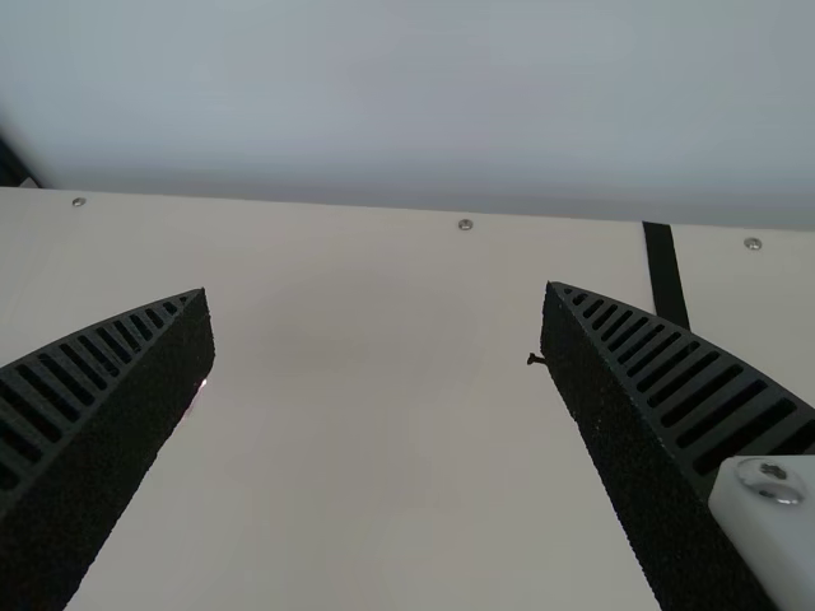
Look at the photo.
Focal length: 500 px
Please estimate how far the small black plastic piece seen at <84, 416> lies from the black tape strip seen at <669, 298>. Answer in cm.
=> 42.8
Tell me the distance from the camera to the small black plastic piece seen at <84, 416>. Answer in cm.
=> 7.6
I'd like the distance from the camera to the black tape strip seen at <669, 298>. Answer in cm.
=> 41.2
